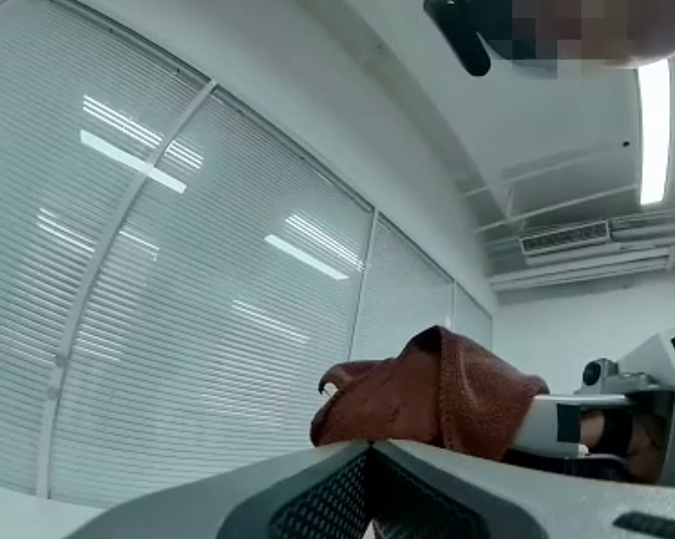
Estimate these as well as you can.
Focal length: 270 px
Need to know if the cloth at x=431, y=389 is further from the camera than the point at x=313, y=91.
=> nope
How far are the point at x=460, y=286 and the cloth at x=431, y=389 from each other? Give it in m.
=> 2.37 m
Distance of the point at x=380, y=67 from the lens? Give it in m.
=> 1.90 m
